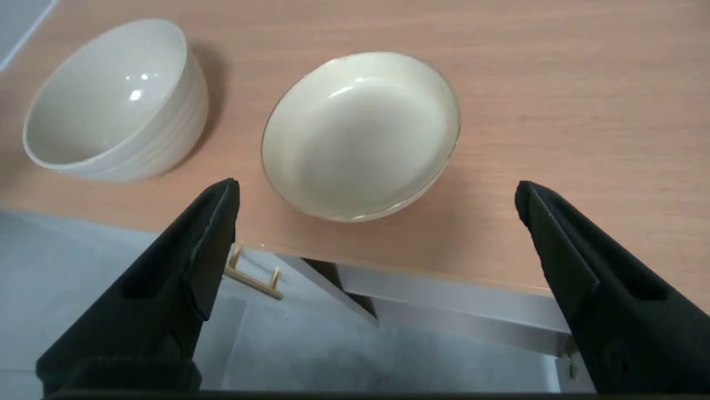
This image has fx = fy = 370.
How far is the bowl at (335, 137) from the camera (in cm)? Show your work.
Real span ≈ 13.4 cm
Edges: (263, 137), (457, 137)
Span in the image = 457 - 263 = 194 px
Distance from the camera = focal length * real span / span in the image = 370 * 13.4 / 194 = 25.6 cm
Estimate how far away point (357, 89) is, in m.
0.28
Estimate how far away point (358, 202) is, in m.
0.24
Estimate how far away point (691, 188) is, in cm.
19.4
